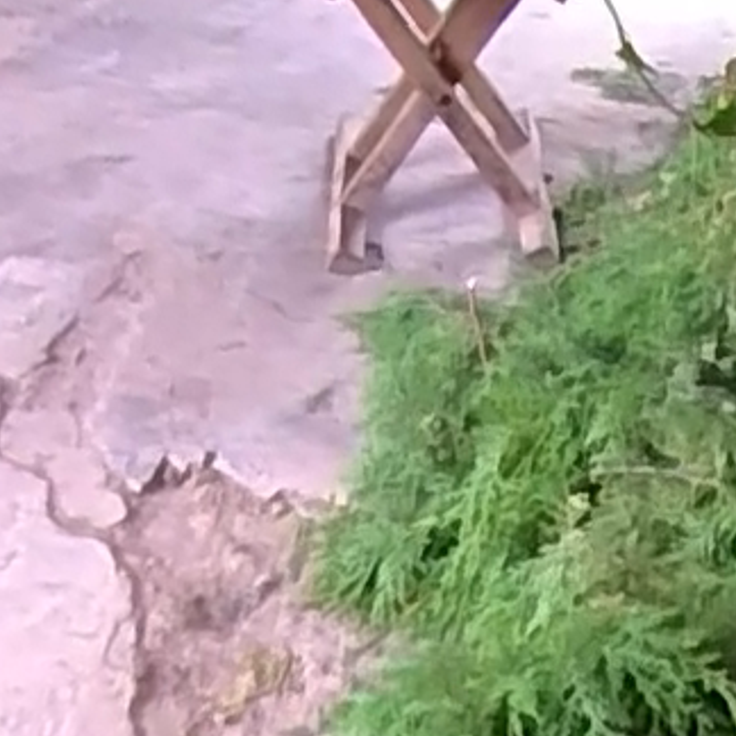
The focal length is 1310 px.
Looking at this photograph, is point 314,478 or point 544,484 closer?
point 544,484

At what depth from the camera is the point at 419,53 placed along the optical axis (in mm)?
1298

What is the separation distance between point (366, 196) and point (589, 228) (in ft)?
0.860

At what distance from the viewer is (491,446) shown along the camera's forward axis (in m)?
1.042

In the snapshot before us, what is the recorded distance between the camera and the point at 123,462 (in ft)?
3.825

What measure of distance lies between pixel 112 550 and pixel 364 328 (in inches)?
14.52

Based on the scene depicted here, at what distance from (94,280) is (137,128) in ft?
1.180

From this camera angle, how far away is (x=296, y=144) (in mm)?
1676

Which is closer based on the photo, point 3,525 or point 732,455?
point 732,455

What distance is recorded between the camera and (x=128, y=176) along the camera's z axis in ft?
5.666

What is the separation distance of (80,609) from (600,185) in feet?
2.490

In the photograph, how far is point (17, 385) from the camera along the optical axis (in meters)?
1.252

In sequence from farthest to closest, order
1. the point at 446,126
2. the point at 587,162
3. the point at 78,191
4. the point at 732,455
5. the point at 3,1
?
the point at 3,1 > the point at 78,191 > the point at 587,162 > the point at 446,126 > the point at 732,455

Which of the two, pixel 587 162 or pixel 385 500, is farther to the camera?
pixel 587 162

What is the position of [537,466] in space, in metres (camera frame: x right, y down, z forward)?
(0.128, 0.074, 0.988)

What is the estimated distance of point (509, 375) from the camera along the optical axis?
42.59 inches

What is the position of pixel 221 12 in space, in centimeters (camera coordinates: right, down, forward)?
(-21.2, -51.3, 187.0)

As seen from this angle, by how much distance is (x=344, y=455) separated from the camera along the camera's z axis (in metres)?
1.163

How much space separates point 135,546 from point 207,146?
79.8 centimetres

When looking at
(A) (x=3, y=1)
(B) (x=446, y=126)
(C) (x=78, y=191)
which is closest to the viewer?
(B) (x=446, y=126)

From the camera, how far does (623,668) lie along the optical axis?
680mm

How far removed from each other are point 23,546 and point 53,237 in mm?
578

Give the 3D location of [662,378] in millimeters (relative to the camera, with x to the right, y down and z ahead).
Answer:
(215, 8, 946)
